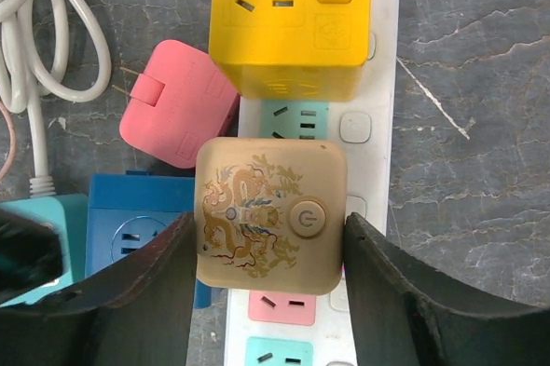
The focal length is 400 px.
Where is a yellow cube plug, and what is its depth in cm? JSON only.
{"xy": [294, 20], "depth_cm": 14.7}
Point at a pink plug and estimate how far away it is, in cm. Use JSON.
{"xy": [177, 118], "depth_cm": 22.3}
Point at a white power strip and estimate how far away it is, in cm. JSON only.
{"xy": [368, 128], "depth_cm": 20.2}
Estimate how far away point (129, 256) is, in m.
0.10
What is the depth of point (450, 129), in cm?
22.9
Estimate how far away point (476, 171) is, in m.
0.23
